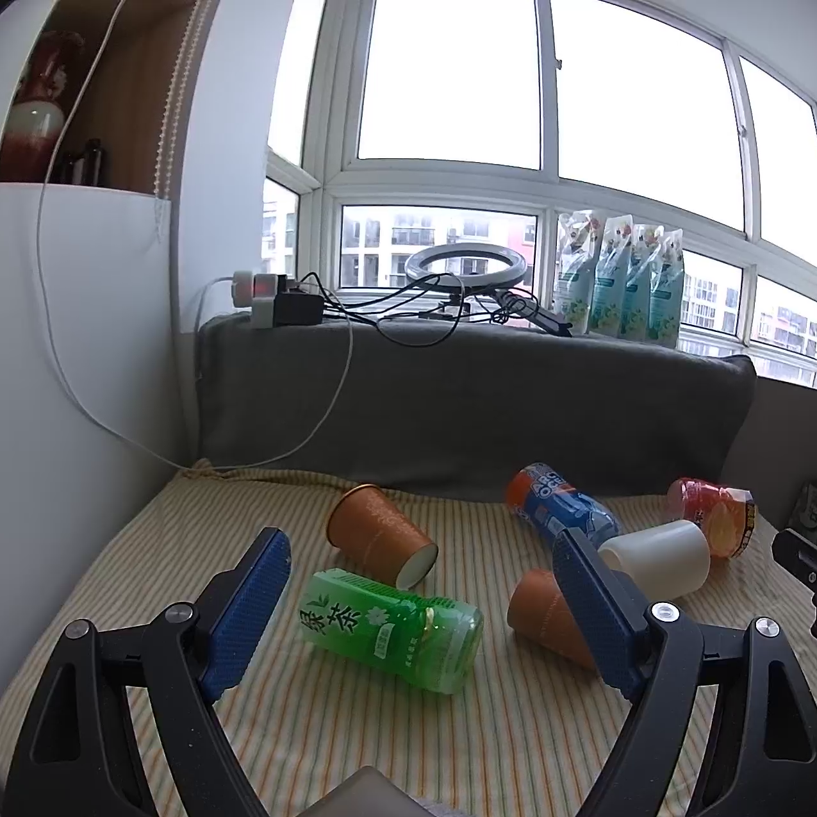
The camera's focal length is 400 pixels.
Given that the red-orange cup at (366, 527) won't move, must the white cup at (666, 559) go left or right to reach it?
left
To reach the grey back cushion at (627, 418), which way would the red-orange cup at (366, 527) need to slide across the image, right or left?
right
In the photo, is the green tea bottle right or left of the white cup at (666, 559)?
left
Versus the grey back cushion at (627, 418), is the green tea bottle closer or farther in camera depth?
closer
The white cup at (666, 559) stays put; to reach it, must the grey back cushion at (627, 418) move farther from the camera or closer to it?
closer
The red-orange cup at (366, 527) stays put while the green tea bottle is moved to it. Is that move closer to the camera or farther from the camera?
farther
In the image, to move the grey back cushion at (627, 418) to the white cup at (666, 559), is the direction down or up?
down
